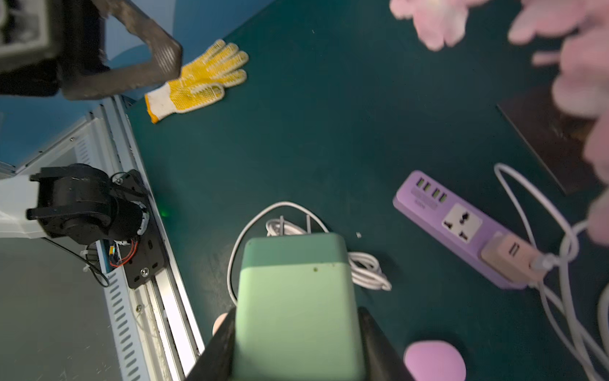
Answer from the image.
Operator: Which lies at a shorter distance from the camera: the yellow glove at (201, 80) or the peach adapter at (510, 255)?
Robot: the peach adapter
Operator: What distance separates the green charger block at (299, 307) from the camera, in centimeters?
Robot: roughly 8.0 cm
Operator: Checking: how far is the purple power strip at (465, 223) from my camera right now, in centimeters?
Robot: roughly 31.1 cm
